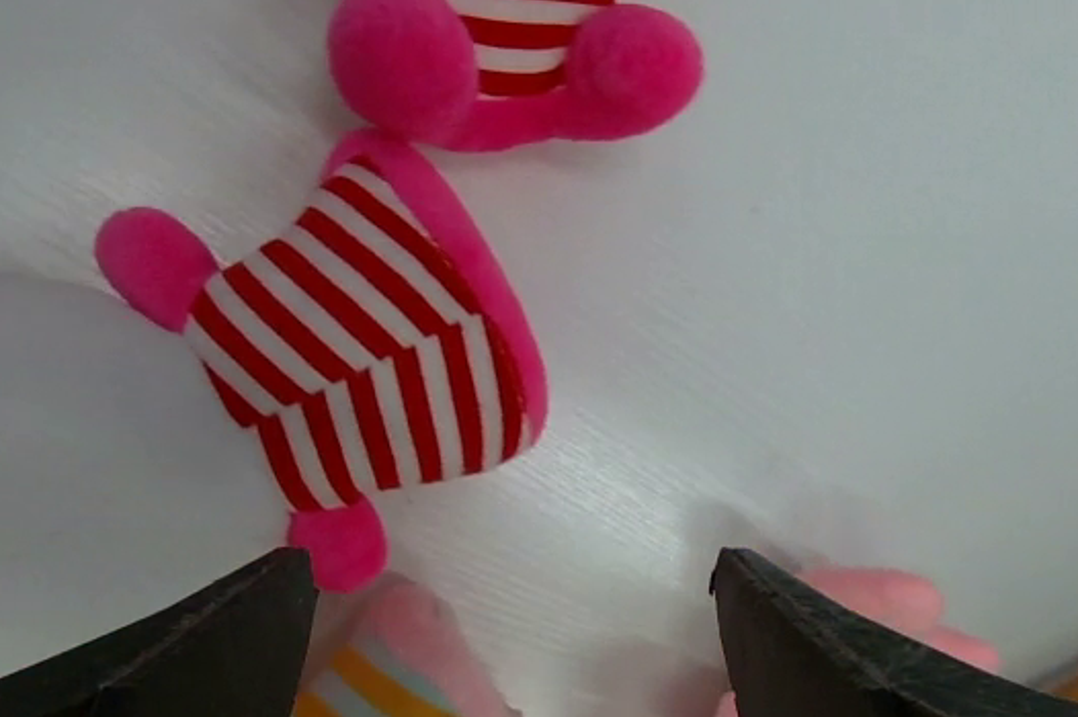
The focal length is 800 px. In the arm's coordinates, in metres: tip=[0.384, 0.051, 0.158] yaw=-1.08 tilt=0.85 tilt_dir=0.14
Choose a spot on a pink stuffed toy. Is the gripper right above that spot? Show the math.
Pink stuffed toy: at (472, 62)
Where the gripper would land: (411, 502)
Offset right in the picture ~ 0.017 m
Offset up in the picture ~ 0.121 m
Picture right, in the arm's axes = (cos(yaw), sin(yaw)) = (cos(-1.08), sin(-1.08)) = (0.471, -0.882)
Picture up, in the arm's axes = (-sin(yaw), cos(yaw)) = (0.882, 0.471)
Move = offset right * picture right + offset up * picture up = 0.017 * (0.471, -0.882) + 0.121 * (0.882, 0.471) = (0.115, 0.042) m
Goal = tip + move = (0.384, 0.051) + (0.115, 0.042) = (0.499, 0.093) m
Length of the move = sqrt(0.115**2 + 0.042**2) = 0.122 m
Lined up (within 0.02 m)? 0.122 >= 0.02, so no
